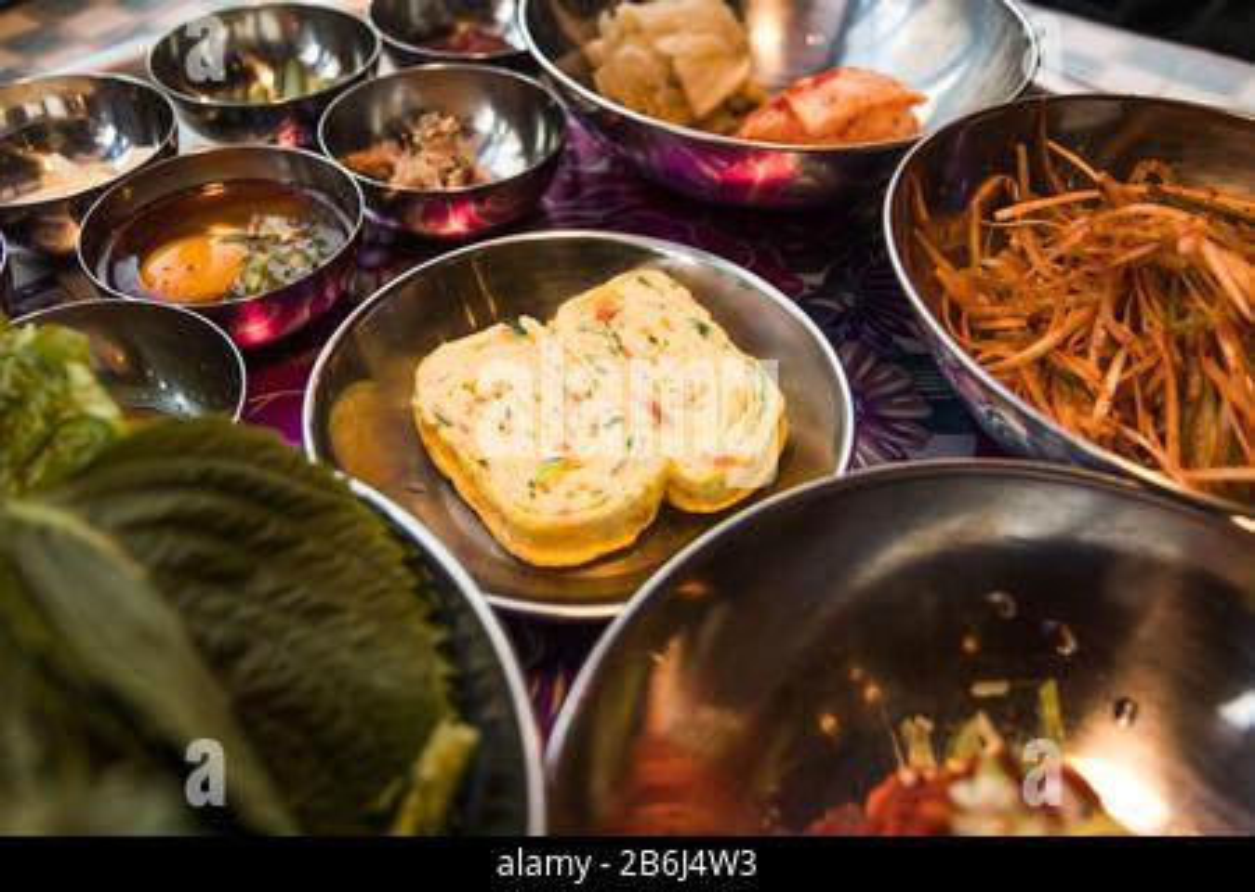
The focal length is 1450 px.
Based on the photo, the length of the raw egg yolk is estimated at 32 millimetres.
Seen from the camera, the raw egg yolk lies at a depth of 438 millimetres.
